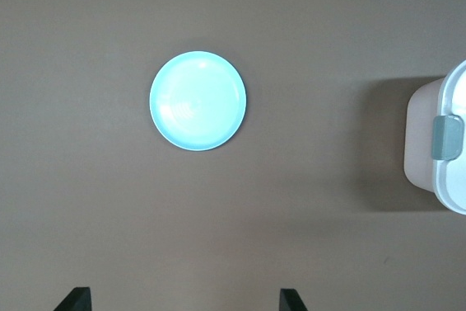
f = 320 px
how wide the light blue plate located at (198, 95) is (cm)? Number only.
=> 18.4
